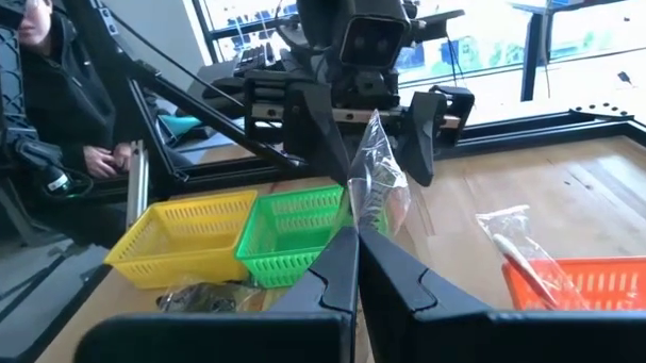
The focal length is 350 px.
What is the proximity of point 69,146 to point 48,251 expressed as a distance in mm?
1297

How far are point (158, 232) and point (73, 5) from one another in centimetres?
31.4

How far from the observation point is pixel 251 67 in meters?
0.96

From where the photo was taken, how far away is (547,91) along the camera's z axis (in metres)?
2.63

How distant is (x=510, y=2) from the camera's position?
2.21 metres

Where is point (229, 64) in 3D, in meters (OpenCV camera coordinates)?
(-0.306, -0.384, 1.123)

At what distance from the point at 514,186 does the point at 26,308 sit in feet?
7.15

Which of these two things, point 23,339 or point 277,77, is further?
point 23,339

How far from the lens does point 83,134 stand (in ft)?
3.88

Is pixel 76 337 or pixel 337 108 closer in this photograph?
pixel 337 108

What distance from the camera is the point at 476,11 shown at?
2876 mm

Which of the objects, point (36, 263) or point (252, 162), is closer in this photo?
point (252, 162)

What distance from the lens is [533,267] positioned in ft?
0.81

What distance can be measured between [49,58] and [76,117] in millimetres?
191

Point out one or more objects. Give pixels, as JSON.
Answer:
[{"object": "clear bag", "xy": [374, 184]}]

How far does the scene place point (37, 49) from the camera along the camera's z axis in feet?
3.40

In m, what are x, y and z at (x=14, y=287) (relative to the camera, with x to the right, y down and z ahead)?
(-1.627, 0.561, 1.822)

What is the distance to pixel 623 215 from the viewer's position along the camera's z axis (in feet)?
1.18
